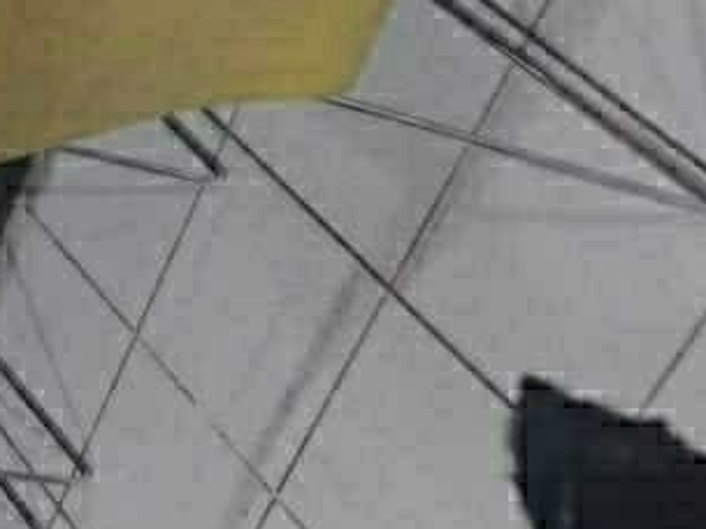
- the spot at (567, 56) distance from the spot at (616, 261) (m): 0.19
- the spot at (567, 56) range from camera (m): 1.35
- the spot at (502, 502)–the spot at (544, 365) distance (m): 0.15
- camera depth of the spot at (577, 186) (m): 1.36
